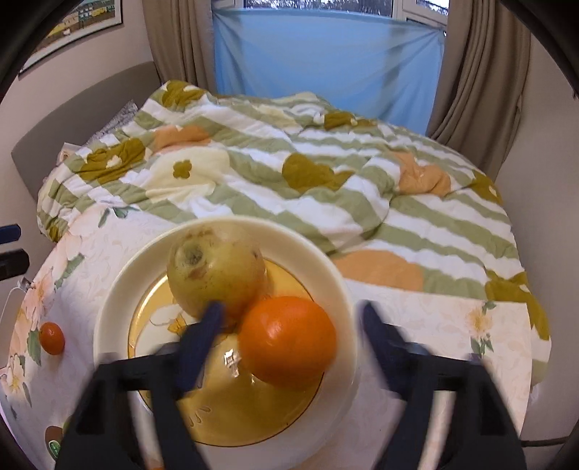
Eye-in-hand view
Operator: Please report the distance between the lens and the point at [397, 229].
Robot: 47.9cm
Operator: Give me the depth of the point at [206, 144].
Robot: 67.3cm
Operator: Compute the norm of the vector from the point at [442, 187] to the point at [207, 392].
Robot: 74.4cm
Operator: depth of the point at [442, 187]
Robot: 55.5cm
Operator: How far away does the point at [278, 284] sit from the point where this was shot?
Robot: 17.8cm
